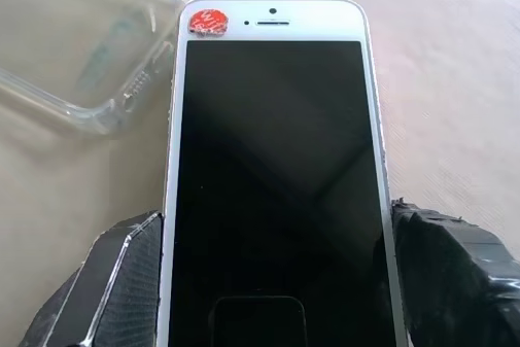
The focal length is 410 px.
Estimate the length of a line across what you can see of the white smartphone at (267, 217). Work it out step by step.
Actual size ~ 5.4 cm
Endpoints: (165, 217), (389, 217)
Apparent size = 389 - 165 = 224 px
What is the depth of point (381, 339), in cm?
8.6
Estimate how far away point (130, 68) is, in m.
0.131
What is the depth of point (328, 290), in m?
0.091
